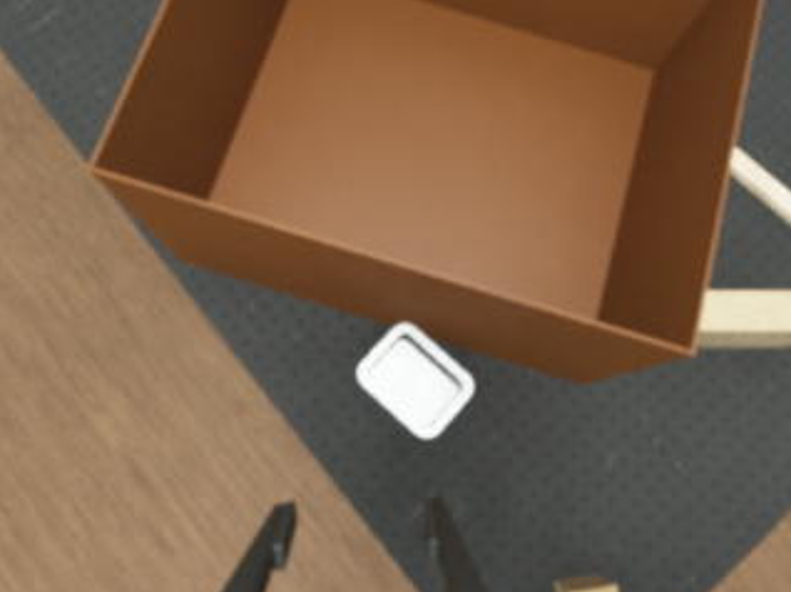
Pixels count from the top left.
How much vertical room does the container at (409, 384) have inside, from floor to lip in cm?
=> about 4 cm
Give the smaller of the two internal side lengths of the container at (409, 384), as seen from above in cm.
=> about 5 cm
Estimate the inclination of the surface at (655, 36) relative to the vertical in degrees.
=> about 0 degrees
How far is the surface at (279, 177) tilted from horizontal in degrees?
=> about 0 degrees
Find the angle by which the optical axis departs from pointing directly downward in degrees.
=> about 16 degrees
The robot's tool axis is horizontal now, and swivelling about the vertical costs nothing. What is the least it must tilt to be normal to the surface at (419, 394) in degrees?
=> about 90 degrees
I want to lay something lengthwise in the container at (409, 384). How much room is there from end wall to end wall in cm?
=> about 7 cm
